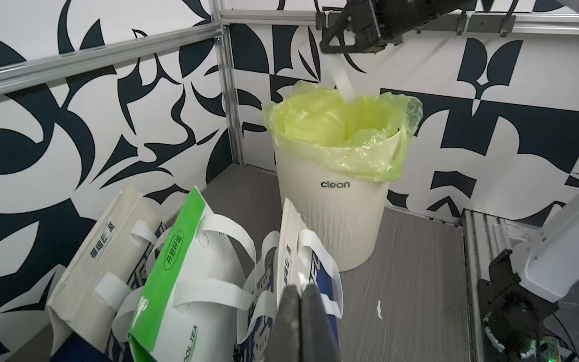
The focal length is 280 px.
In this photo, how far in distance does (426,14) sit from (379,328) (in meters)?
0.48

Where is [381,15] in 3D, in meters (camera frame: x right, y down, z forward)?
(0.108, -0.182, 0.301)

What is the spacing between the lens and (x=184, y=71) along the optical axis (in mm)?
715

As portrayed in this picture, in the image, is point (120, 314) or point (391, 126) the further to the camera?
point (391, 126)

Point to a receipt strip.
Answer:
(342, 80)

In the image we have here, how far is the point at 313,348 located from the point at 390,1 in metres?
0.34

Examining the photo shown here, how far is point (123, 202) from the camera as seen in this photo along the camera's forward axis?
0.40 metres

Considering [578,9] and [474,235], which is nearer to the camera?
[578,9]

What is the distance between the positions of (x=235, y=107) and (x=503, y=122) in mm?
732

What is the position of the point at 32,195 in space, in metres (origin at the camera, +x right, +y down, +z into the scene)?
(-0.453, 0.020, 0.504)

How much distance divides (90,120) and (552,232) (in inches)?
31.18

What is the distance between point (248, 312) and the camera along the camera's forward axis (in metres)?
0.39

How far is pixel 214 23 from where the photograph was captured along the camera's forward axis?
73.9 cm

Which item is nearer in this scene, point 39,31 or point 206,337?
point 206,337

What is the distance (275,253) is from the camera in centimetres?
37.7

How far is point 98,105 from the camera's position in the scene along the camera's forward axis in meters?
0.56

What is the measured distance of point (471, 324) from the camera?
52.0cm

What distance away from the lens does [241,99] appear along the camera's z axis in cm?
87.5
